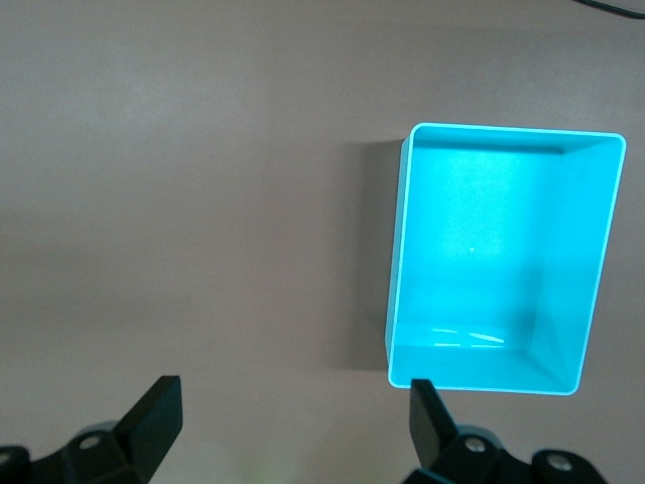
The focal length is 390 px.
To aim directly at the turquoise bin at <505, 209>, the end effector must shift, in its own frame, up.
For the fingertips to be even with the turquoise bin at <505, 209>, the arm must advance 34 centimeters.
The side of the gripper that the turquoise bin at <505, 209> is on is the right.
